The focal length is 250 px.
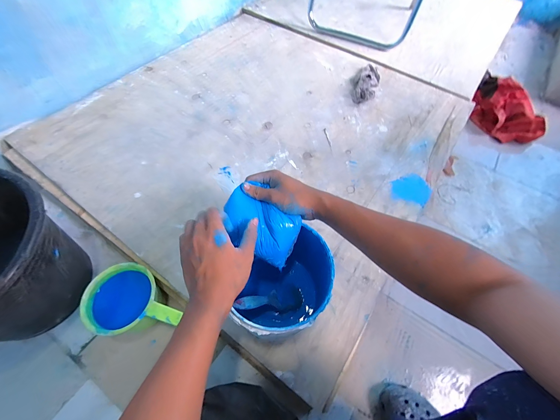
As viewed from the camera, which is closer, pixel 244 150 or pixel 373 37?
pixel 244 150

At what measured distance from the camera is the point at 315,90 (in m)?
0.874

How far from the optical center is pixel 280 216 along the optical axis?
0.394m

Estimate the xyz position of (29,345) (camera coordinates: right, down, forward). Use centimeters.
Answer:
(-54.6, 29.6, 54.8)

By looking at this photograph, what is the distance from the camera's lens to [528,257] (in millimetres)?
687

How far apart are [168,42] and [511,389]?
1222 millimetres

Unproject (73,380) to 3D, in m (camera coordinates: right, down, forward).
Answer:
(-0.423, 0.351, 0.515)

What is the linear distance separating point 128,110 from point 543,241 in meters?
1.266

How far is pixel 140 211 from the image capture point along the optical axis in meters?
0.617

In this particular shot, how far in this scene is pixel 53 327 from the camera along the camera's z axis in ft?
1.816

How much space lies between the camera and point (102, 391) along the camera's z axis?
0.512 m

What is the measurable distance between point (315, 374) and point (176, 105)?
0.821 meters

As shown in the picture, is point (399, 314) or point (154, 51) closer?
point (399, 314)

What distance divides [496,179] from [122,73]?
128.7 cm

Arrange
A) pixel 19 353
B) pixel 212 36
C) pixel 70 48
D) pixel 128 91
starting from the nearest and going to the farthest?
pixel 19 353, pixel 70 48, pixel 128 91, pixel 212 36

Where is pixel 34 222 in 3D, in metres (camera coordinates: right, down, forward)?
(-0.410, 0.020, 0.420)

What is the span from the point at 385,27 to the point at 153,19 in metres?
0.916

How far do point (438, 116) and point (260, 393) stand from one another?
91.7cm

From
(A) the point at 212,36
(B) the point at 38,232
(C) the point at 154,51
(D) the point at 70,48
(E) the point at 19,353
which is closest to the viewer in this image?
(B) the point at 38,232

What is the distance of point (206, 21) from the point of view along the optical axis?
100.9 centimetres

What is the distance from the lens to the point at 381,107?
2.736 feet

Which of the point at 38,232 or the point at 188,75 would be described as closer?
the point at 38,232

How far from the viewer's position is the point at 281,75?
91.2 centimetres
